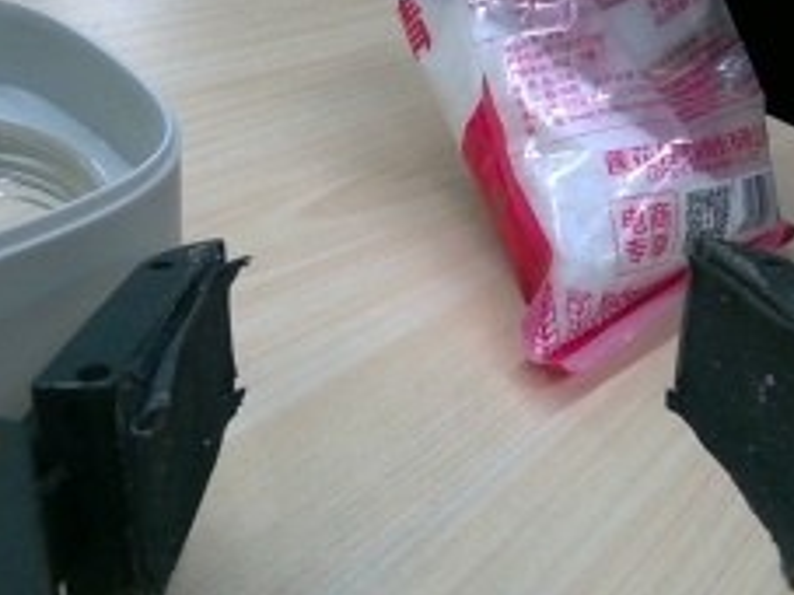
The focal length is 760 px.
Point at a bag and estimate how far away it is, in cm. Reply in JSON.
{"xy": [603, 113], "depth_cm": 25.6}
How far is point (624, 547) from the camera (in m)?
0.187
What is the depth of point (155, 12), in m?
0.394
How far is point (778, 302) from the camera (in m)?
0.082
